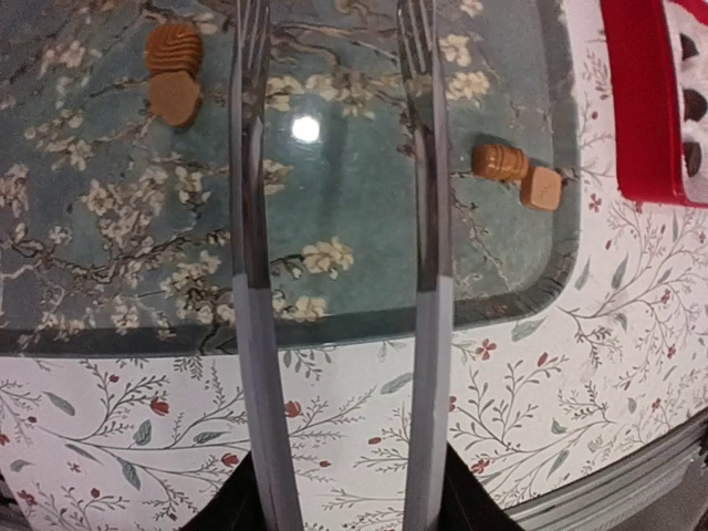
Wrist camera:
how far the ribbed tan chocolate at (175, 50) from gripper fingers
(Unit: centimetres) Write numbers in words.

eighteen centimetres

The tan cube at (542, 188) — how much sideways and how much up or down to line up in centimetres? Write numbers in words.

right: eleven centimetres, up: four centimetres

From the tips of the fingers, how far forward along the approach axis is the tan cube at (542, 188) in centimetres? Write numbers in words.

fourteen centimetres

